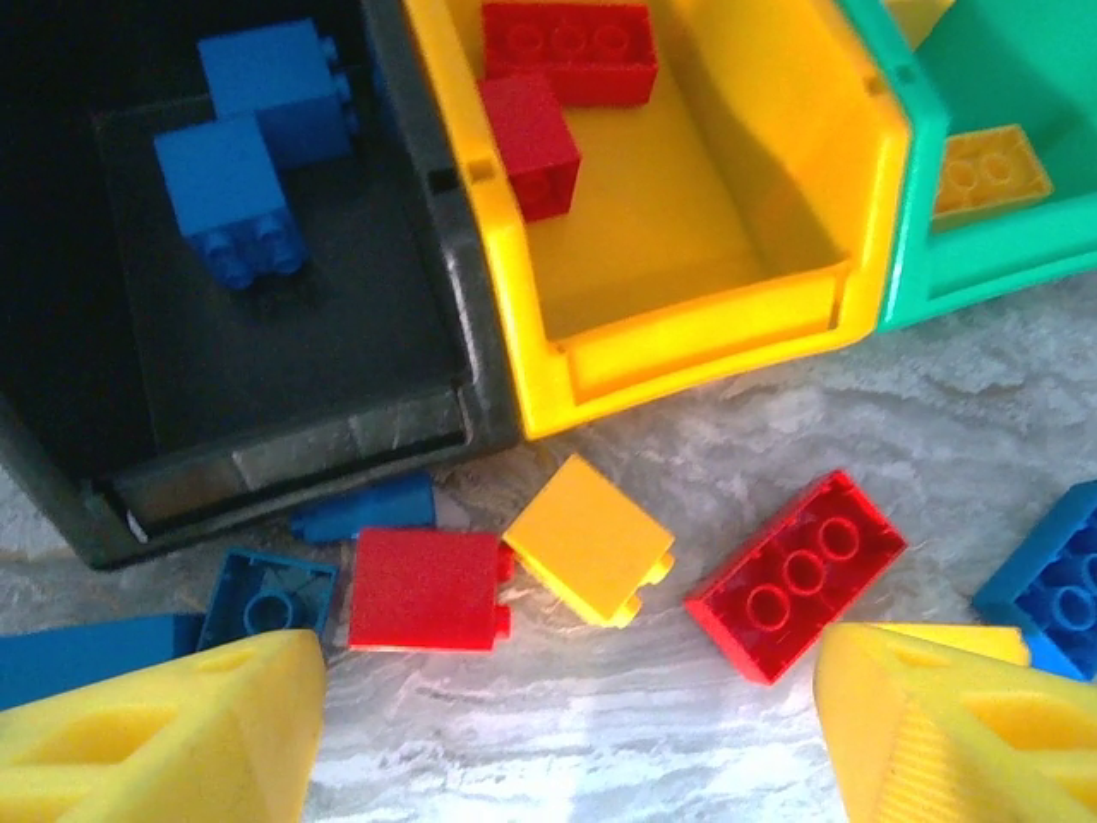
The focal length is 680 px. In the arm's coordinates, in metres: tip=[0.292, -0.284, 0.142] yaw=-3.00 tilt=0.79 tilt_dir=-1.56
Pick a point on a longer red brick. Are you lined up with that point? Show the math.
Longer red brick: pixel (797, 570)
Going straight down, the gripper lands at: (515, 654)
Error right in the picture ≈ 0.085 m
Error up in the picture ≈ 0.024 m
Picture right, in the arm's axes = (cos(yaw), sin(yaw)) = (cos(-3.00), sin(-3.00)) = (-0.990, -0.141)
Picture up, in the arm's axes = (-sin(yaw), cos(yaw)) = (0.141, -0.990)
Move = error right × picture right + error up × picture up = 0.085 × (-0.990, -0.141) + 0.024 × (0.141, -0.990) = (-0.081, -0.036) m
Goal = tip + move = (0.292, -0.284) + (-0.081, -0.036) = (0.211, -0.320) m
Distance to move = √((-0.081)² + (-0.036)²) = 0.089 m
Lined up (within 0.02 m)? 0.089 ≥ 0.02, so no
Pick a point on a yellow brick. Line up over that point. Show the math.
Yellow brick: pixel (588, 537)
Going straight down, the gripper lands at: (515, 654)
Error right in the picture ≈ 0.018 m
Error up in the picture ≈ 0.032 m
Picture right, in the arm's axes = (cos(yaw), sin(yaw)) = (cos(-3.00), sin(-3.00)) = (-0.990, -0.141)
Picture up, in the arm's axes = (-sin(yaw), cos(yaw)) = (0.141, -0.990)
Move = error right × picture right + error up × picture up = 0.018 × (-0.990, -0.141) + 0.032 × (0.141, -0.990) = (-0.013, -0.034) m
Goal = tip + move = (0.292, -0.284) + (-0.013, -0.034) = (0.279, -0.318) m
Distance to move = √((-0.013)² + (-0.034)²) = 0.036 m
Lined up to begin with (within 0.02 m)? 0.036 ≥ 0.02, so no
